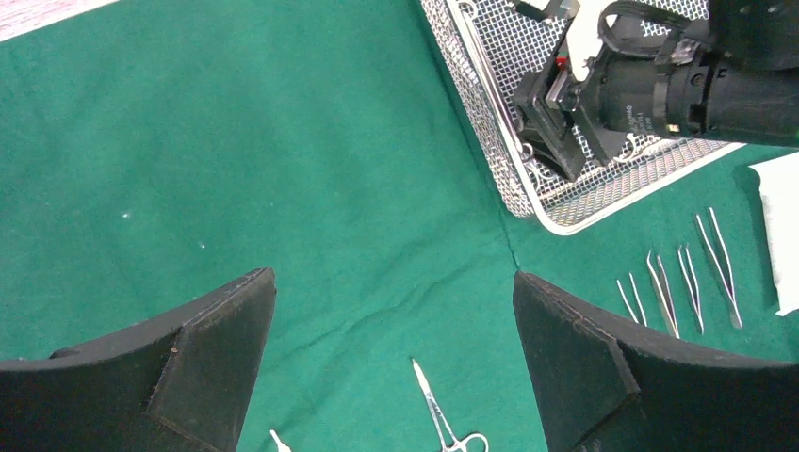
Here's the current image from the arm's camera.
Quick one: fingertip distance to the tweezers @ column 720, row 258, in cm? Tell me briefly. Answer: Estimated at 43.6 centimetres.
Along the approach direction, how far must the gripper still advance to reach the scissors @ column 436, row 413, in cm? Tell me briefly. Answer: Something like 2.8 centimetres.
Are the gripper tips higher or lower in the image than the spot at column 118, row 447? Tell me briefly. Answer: The gripper tips are higher in the image.
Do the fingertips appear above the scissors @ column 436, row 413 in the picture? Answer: Yes.
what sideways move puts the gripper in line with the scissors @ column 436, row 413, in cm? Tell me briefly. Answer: I'd say 3.7 centimetres right.
